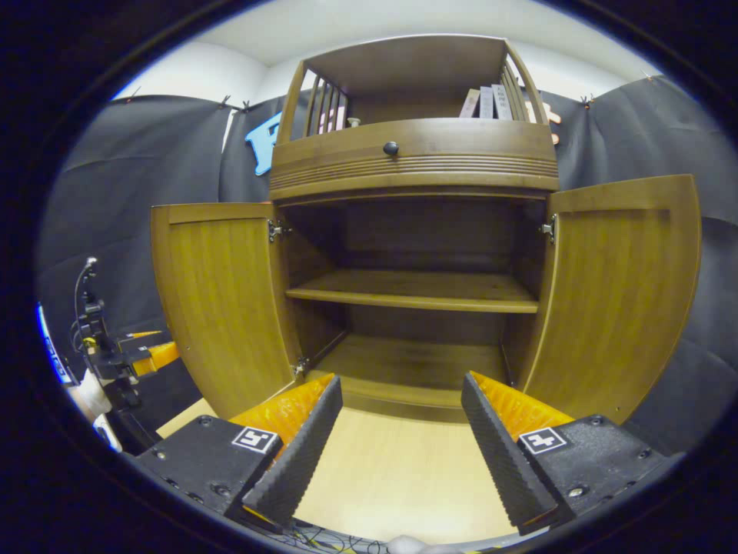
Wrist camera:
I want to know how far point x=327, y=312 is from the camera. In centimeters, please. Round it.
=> That's 74 cm.
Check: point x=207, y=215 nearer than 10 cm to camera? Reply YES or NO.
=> NO
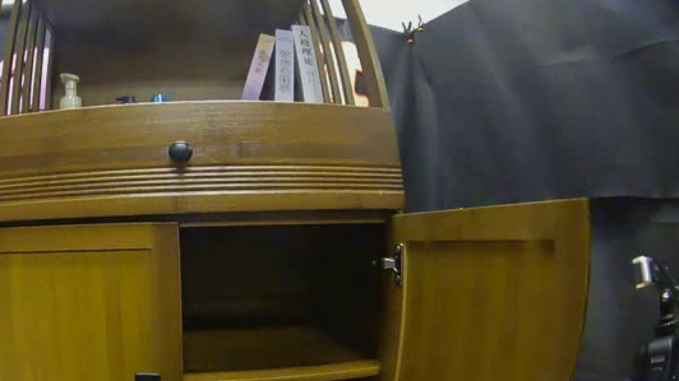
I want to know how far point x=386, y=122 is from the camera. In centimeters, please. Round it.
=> That's 52 cm.
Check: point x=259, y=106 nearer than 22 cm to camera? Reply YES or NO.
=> NO
